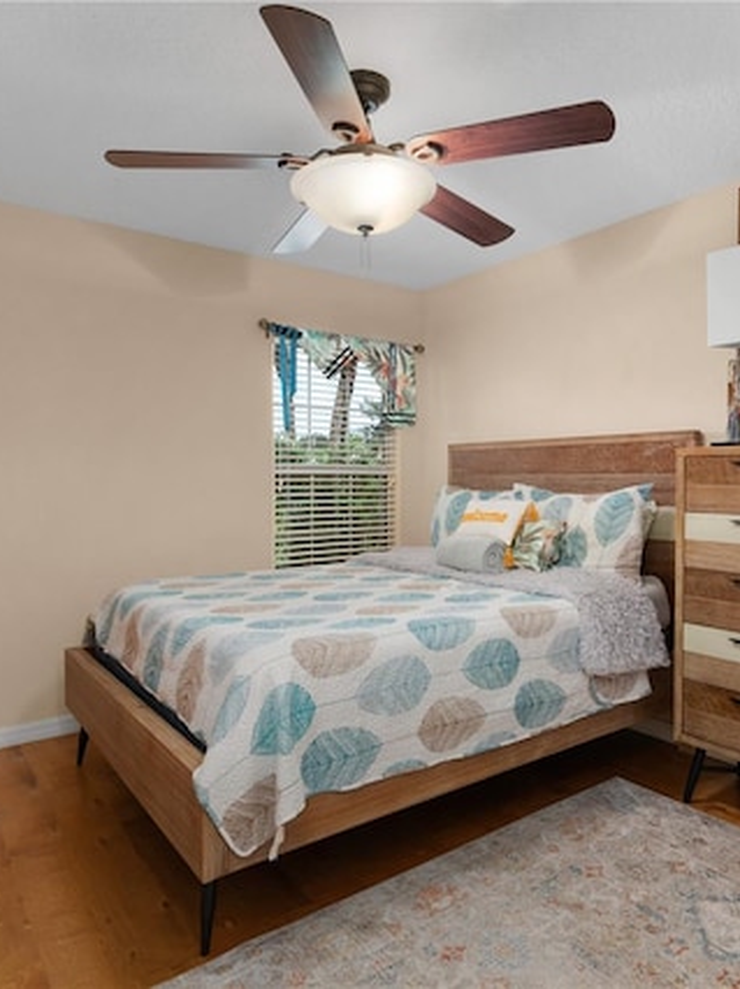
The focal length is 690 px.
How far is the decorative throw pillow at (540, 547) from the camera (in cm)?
301.6
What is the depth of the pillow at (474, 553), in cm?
302.3
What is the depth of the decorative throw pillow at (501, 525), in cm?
316.2
